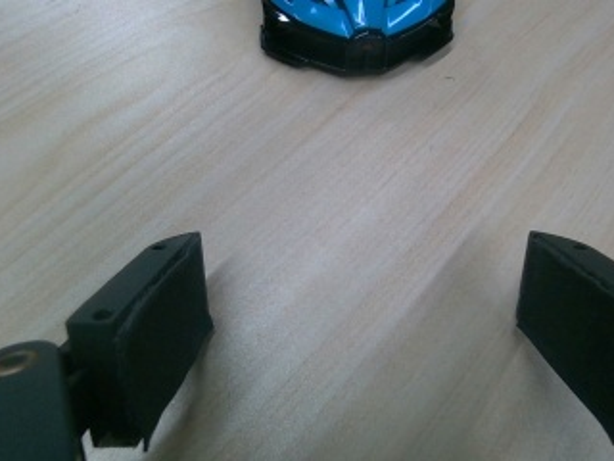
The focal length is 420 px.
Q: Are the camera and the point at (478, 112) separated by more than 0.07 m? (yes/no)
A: Yes
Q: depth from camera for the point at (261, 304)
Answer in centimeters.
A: 10.7 cm
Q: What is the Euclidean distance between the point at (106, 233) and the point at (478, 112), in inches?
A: 4.8 in
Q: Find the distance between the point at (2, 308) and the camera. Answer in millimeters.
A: 106 mm
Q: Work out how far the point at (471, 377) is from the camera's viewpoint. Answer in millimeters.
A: 100 mm
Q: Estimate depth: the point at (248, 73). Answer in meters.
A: 0.142 m
